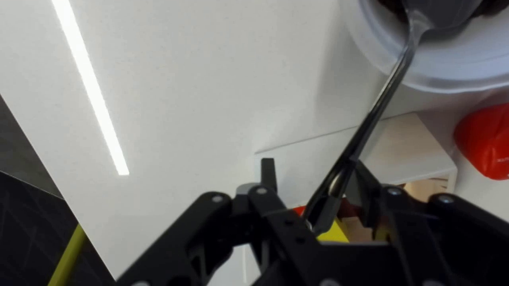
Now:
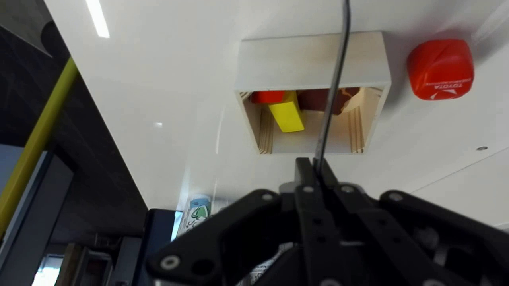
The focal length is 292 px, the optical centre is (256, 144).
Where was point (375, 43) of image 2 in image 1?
[413, 126]
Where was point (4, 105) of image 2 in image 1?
[24, 261]
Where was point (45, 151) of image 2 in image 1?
out of view
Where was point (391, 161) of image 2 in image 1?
hidden
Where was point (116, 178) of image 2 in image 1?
out of view
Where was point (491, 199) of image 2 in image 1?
out of view
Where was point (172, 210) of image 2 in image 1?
out of view
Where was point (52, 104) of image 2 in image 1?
[68, 252]
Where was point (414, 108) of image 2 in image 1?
[477, 191]
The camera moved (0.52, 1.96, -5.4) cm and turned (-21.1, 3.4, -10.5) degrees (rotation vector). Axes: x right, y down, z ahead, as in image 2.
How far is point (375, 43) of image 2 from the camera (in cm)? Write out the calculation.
In image 1: (413, 126)
Lens distortion: small
Without the rotation = (413, 126) rotated by (21.1, -3.4, 10.5) degrees = (413, 44)
Disparity in x = 413 - 375 = 38 px
Pixels from centre = 413 - 256 = 157 px
Depth = (focal length * move right - pixels from centre * move ahead) / disparity = (292 * 0.52 - 157 * (-5.4)) / 38 = (151.84 - (-847.8)) / 38 = 999.64 / 38 = 26.3 cm
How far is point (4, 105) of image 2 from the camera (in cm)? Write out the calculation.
In image 1: (24, 261)
Lens distortion: small
Without the rotation = (24, 261) rotated by (21.1, -3.4, 10.5) degrees = (-1, 106)
Disparity in x = -1 - 4 = -5 px, too small to triangulate
Estimated depth: about 222.6 cm
